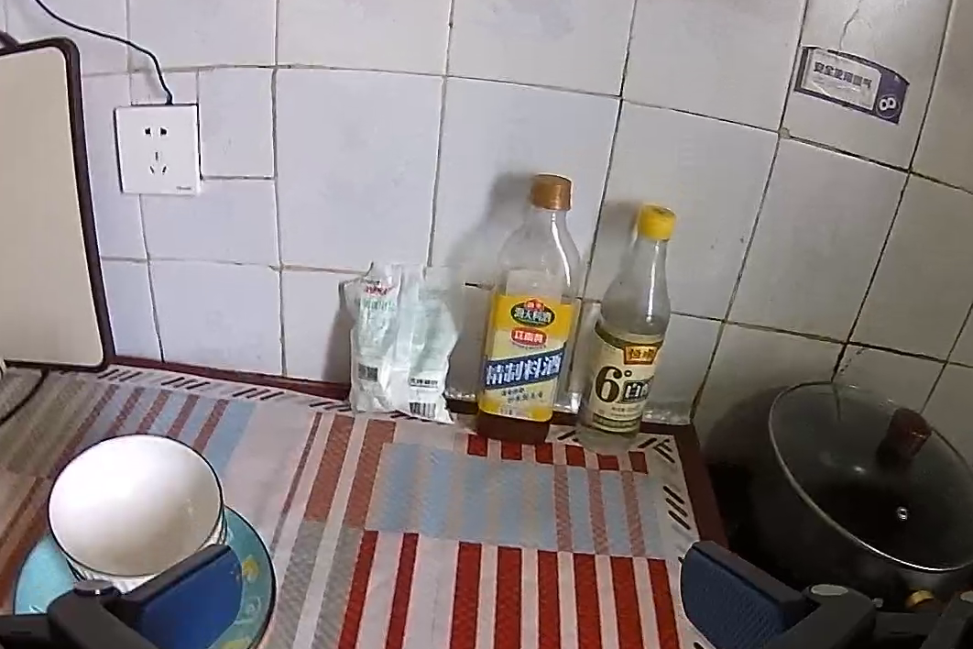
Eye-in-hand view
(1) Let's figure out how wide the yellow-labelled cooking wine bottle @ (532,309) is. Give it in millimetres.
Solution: 74
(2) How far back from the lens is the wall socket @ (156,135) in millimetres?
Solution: 560
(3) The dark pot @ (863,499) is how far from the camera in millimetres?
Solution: 492
